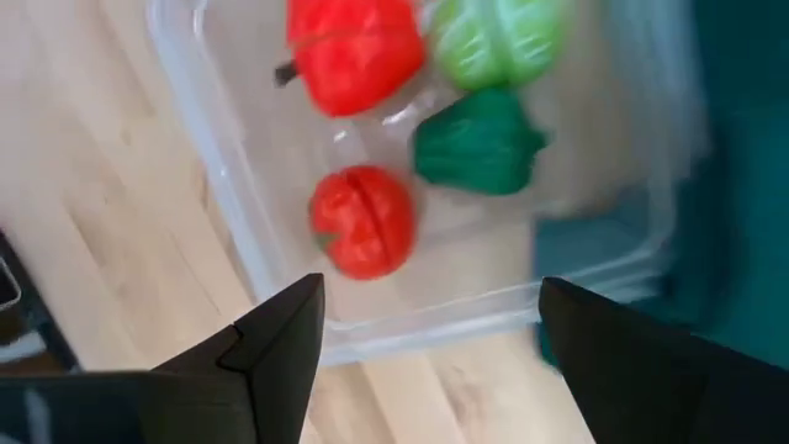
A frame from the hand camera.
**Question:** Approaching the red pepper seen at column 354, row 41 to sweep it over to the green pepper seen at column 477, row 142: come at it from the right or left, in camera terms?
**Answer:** Left

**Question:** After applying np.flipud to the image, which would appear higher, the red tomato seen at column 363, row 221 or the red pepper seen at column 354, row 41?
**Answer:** The red tomato

